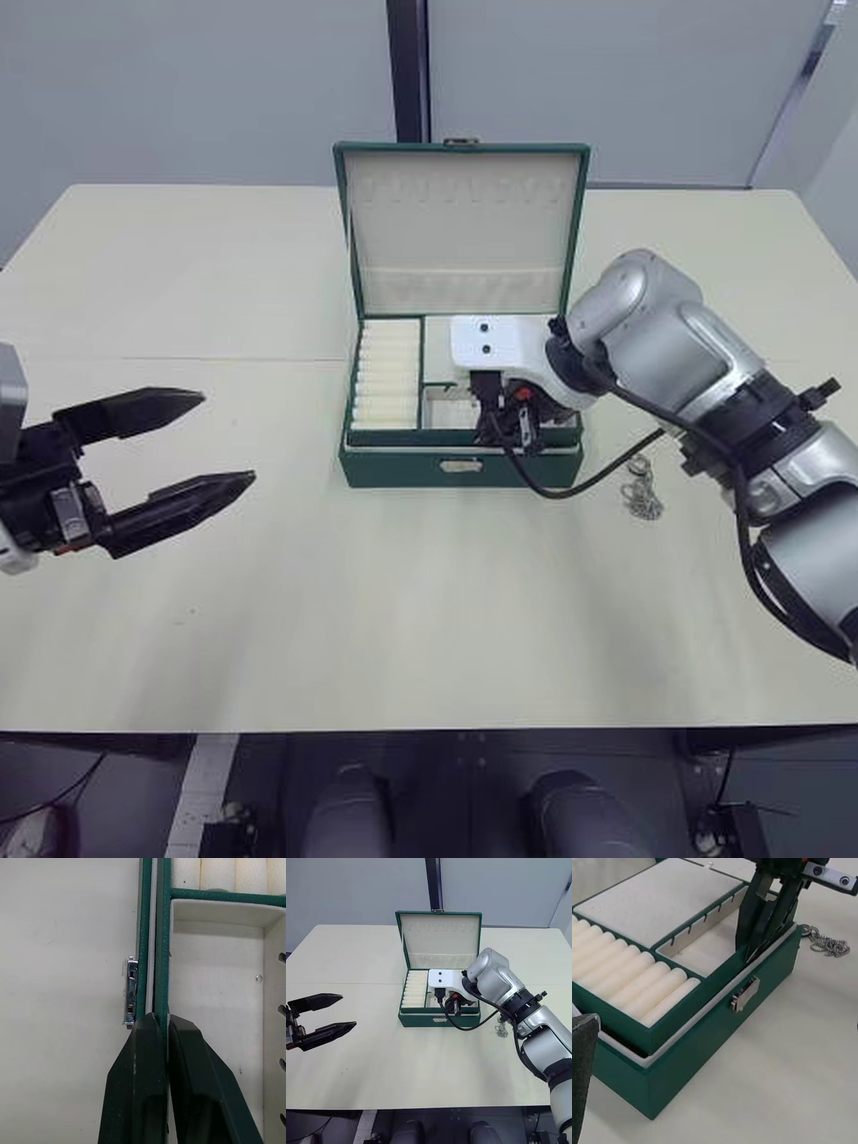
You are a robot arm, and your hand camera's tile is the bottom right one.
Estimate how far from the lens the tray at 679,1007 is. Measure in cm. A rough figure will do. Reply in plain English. The image puts the tray at 679,1007 at a depth of 25 cm.
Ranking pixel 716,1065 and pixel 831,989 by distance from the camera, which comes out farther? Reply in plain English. Checking pixel 716,1065 against pixel 831,989, the farther from the camera turns out to be pixel 831,989.
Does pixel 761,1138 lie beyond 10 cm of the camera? Yes
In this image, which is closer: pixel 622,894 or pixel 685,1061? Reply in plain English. Of pixel 622,894 and pixel 685,1061, the one in front from the camera's view is pixel 685,1061.
